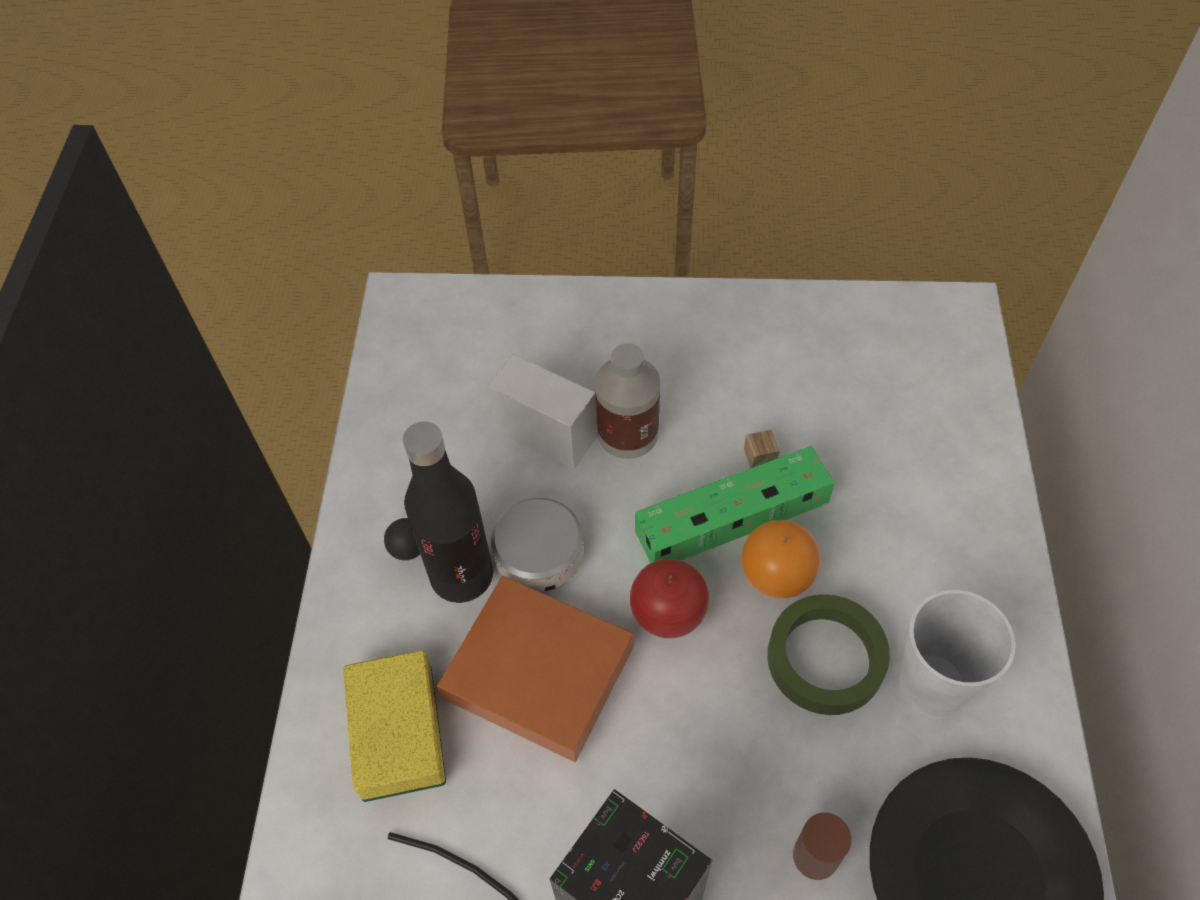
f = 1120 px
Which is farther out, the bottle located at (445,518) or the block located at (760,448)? block
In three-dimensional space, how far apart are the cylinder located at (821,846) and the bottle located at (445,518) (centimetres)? 38.7
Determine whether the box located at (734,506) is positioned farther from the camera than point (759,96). no
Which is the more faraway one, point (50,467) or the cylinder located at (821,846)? point (50,467)
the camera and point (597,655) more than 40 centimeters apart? yes
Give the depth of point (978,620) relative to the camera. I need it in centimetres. 92.2
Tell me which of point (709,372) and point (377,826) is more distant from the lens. point (709,372)
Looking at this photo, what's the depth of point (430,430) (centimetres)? 85.5
